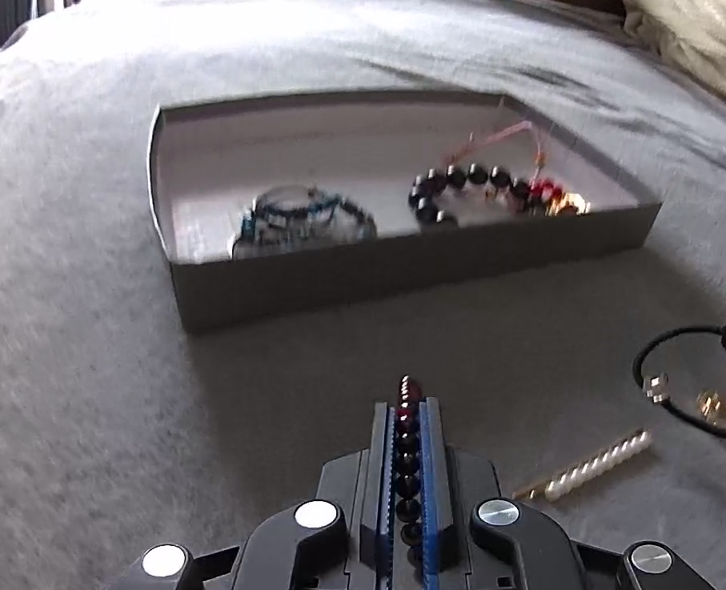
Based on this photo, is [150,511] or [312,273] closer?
[150,511]

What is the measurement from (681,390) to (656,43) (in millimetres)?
1191

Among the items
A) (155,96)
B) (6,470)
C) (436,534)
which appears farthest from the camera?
(155,96)

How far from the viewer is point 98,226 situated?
0.835 feet

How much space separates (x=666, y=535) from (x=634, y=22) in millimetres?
1357

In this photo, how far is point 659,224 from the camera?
317mm

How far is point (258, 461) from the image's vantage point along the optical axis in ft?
0.52

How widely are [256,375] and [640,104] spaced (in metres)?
0.69

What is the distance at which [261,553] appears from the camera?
0.225 feet

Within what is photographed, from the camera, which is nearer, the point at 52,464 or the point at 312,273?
the point at 52,464

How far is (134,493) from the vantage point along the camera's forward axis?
14.0 cm

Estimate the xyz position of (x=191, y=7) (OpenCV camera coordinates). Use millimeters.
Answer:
(-328, -526, 762)

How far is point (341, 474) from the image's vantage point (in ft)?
0.31

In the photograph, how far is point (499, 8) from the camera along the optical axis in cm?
97.1

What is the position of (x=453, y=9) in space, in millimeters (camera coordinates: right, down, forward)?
(177, -602, 900)

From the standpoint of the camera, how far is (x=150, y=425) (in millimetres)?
162

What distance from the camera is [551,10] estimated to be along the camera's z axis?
1.00 metres

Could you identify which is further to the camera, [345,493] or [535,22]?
[535,22]

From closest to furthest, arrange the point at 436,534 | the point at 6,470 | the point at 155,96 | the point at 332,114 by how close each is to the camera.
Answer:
the point at 436,534, the point at 6,470, the point at 332,114, the point at 155,96

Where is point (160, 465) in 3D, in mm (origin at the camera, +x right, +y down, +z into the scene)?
(-70, 57, 151)

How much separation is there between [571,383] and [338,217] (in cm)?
15.3

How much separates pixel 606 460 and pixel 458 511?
112 millimetres

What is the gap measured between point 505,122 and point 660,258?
191 mm
